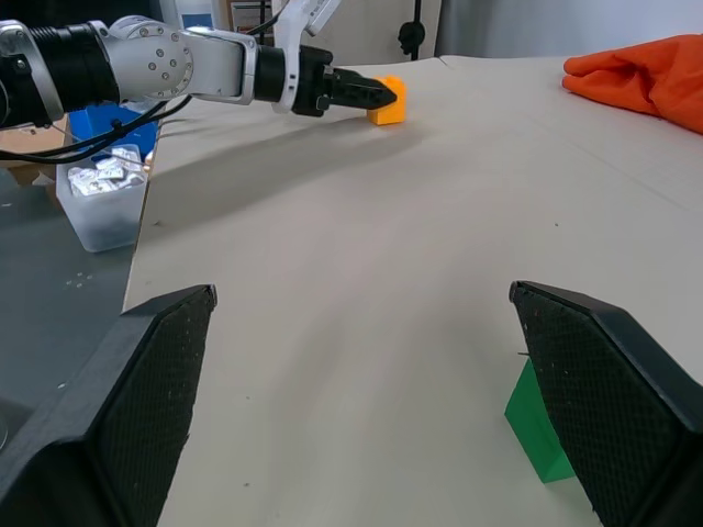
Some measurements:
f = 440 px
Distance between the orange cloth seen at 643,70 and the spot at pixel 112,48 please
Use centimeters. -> about 57.5 centimeters
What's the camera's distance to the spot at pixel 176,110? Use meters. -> about 0.467 meters
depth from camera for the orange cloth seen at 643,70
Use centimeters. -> about 51.9 centimeters
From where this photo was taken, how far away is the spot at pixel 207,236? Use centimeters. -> about 29.4 centimeters
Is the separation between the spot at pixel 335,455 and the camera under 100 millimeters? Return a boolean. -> false
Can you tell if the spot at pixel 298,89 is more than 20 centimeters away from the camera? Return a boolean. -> true
